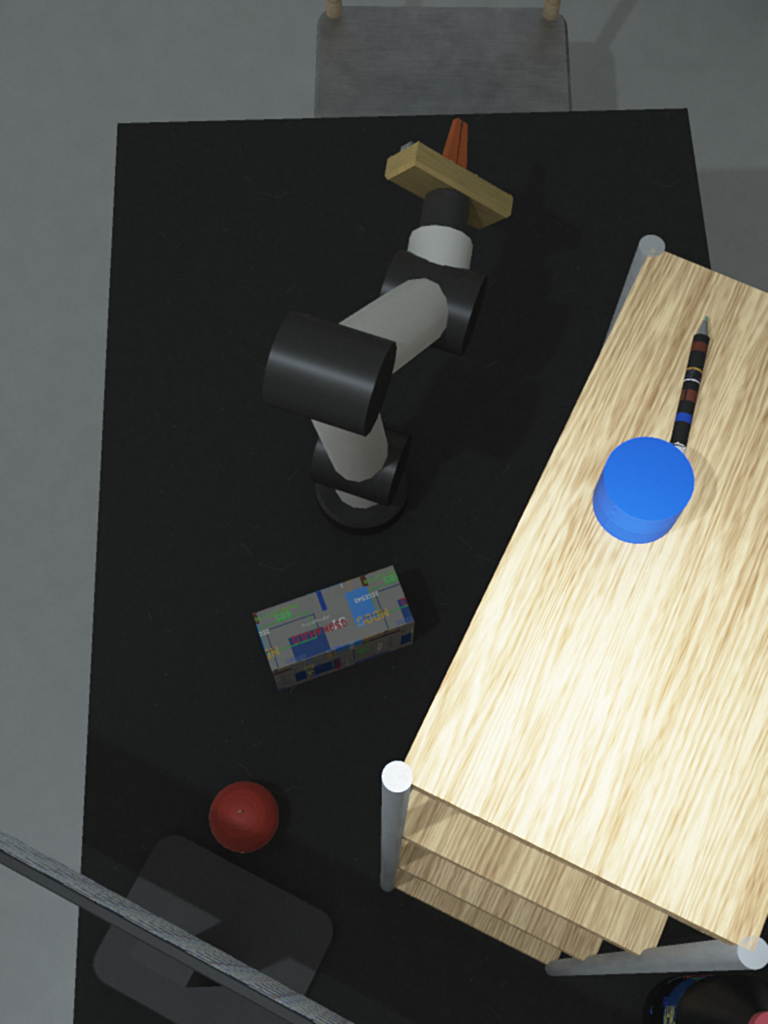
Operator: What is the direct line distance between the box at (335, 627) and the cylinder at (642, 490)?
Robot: 0.732 m
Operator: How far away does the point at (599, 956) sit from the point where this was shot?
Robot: 1.010 m
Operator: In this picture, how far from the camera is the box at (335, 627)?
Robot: 1.352 m
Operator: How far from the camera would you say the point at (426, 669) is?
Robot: 1.436 m
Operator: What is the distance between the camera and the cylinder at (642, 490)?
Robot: 0.658 m
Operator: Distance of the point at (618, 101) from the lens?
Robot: 2.687 m
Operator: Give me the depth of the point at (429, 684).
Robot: 1.430 m
